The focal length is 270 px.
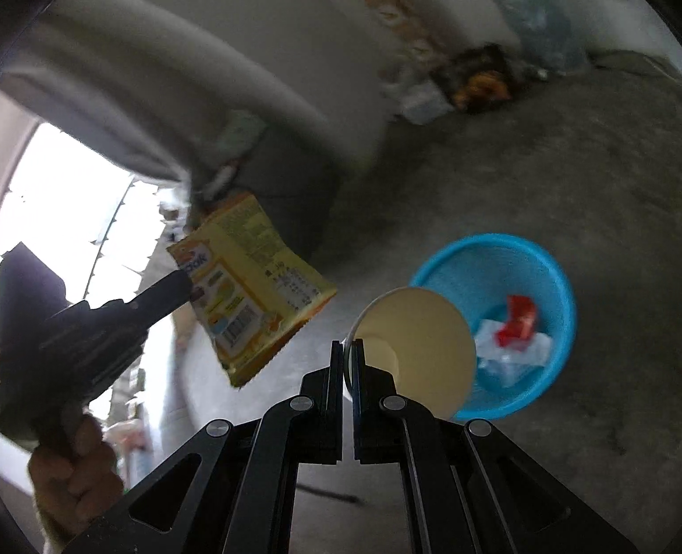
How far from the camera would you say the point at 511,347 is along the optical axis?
39.8cm

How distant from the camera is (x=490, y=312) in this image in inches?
18.31

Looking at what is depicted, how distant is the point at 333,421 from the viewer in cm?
7.2

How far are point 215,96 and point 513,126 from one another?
45.45 inches

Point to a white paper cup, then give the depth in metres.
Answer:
(419, 341), 0.141 metres

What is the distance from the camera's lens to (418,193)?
785mm

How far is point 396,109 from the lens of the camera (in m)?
1.060

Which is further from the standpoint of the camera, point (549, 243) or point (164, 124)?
point (164, 124)

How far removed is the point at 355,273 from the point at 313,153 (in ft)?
1.838

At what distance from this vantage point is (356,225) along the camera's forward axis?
927 millimetres

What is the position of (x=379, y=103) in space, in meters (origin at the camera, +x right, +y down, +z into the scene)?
(0.168, -0.789, 1.049)

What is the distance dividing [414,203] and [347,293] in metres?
0.340

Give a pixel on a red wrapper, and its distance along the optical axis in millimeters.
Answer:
(519, 321), 401 millimeters

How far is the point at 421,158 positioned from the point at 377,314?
0.862 m

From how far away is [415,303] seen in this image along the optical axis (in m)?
0.143

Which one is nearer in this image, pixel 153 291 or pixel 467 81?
pixel 153 291

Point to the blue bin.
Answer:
[546,275]

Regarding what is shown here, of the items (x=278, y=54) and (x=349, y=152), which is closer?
(x=278, y=54)

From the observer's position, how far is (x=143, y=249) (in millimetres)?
1658

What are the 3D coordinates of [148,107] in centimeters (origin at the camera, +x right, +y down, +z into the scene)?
(-72.7, -63.8, 68.1)
